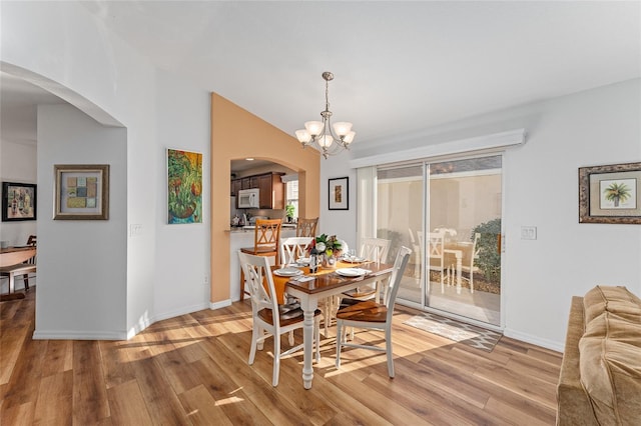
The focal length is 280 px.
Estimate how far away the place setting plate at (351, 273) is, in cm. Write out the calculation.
Endpoints: (335, 272), (368, 272)
True span ≈ 29.5 cm
Apparent span = 368 − 335 = 33 px
Depth = focal length × true span / apparent span = 280 × 29.5 / 33 = 250.3 cm
